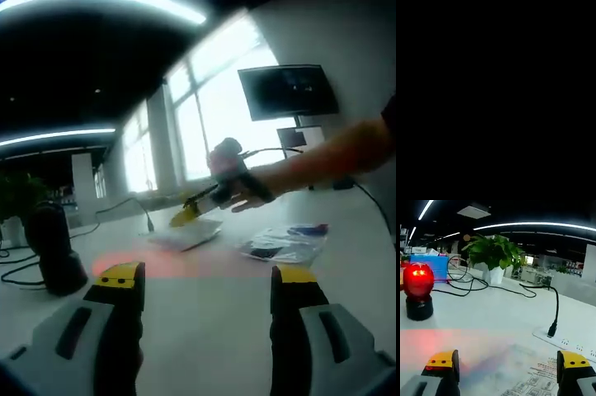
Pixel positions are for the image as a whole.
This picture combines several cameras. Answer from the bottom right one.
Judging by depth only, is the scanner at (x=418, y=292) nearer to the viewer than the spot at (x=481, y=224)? yep
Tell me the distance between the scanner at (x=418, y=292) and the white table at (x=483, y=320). Best guess: 184 mm.
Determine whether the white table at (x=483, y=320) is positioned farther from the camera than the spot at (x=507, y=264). nope
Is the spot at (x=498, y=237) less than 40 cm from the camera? nope
